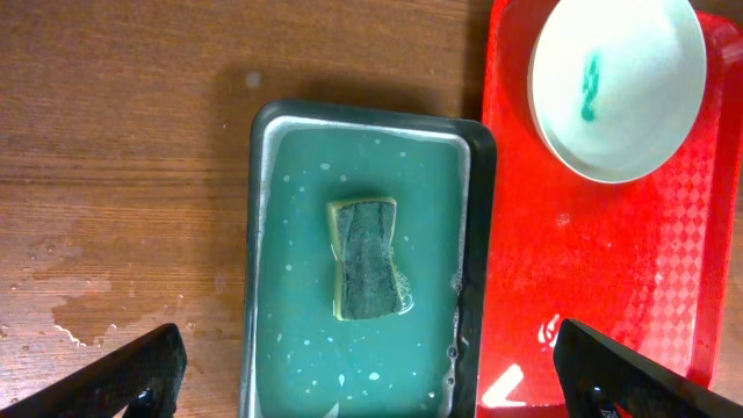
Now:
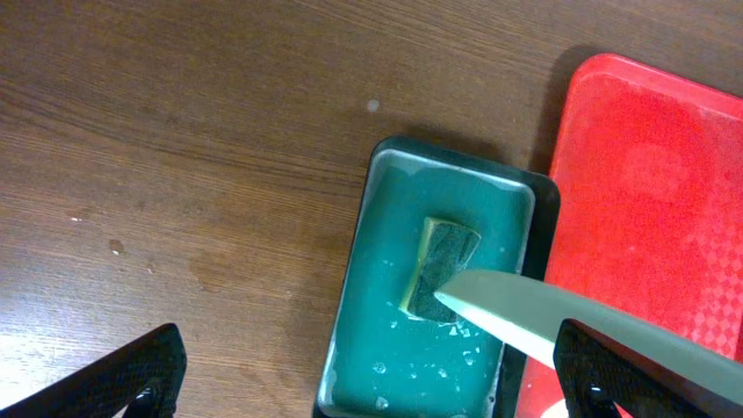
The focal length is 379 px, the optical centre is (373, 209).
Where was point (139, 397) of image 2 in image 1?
on the gripper
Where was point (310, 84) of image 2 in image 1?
[165, 63]
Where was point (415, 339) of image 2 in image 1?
[353, 347]
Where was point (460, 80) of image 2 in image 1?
[358, 31]
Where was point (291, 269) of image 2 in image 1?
[189, 297]
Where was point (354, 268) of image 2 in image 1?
[265, 281]
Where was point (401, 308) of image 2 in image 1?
[333, 315]
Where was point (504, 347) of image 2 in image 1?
[457, 330]
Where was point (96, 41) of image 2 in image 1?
out of view
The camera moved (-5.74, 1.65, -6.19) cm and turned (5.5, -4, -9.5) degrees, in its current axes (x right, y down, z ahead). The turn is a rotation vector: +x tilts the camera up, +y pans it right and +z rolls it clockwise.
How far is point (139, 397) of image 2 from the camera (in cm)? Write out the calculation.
In image 1: it moves with the camera, so can't triangulate
Estimated depth ≈ 7.9 cm
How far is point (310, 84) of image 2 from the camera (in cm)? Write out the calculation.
In image 1: (165, 63)
Lens distortion: small
Without the rotation = (165, 63) rotated by (-5.5, 4, 9.5) degrees = (226, 79)
Shift in x = 226 - 310 = -84 px
Pixels from centre = 226 - 373 = -147 px
Depth = (focal length × move right - pixels from centre × move ahead) / shift = (379 × (-5.74) - (-147) × (-6.19)) / (-84) = (-2175.46 - 909.93) / (-84) = -3085.39 / (-84) = 36.7 cm
